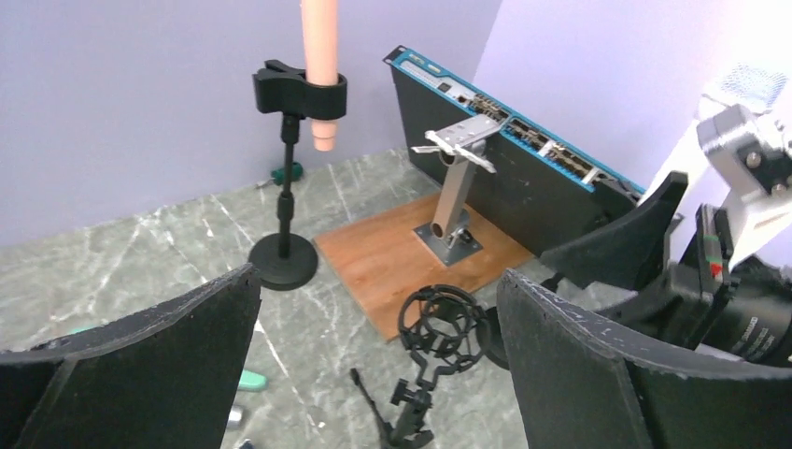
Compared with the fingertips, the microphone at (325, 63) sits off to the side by 67mm left.
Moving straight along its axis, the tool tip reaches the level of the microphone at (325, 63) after 303mm.
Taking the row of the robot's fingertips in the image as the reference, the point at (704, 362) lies below it.
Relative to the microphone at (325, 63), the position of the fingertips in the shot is lower.
